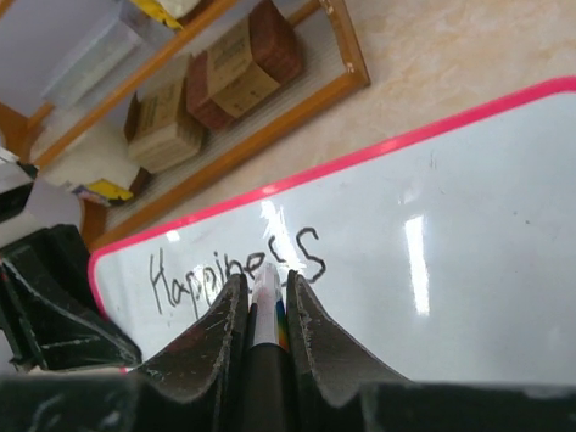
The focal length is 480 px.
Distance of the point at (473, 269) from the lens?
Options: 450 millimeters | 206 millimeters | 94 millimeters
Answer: 206 millimeters
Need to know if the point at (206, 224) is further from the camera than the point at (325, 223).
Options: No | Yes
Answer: Yes
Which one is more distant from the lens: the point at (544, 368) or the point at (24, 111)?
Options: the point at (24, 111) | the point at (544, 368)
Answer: the point at (24, 111)
